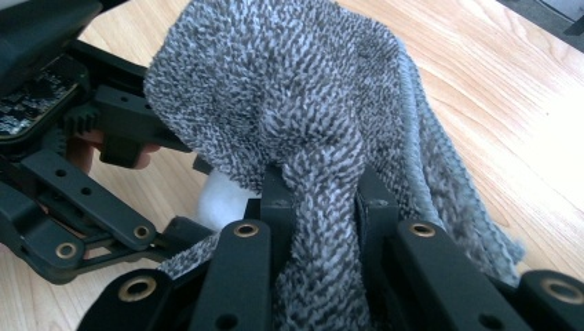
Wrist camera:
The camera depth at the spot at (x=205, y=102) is 9.2 cm.
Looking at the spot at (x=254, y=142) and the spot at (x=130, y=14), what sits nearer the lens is the spot at (x=254, y=142).
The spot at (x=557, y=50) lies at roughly 27.4 cm from the camera.
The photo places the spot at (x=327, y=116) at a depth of 8.1 cm.
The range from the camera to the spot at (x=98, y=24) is 31.1 cm.
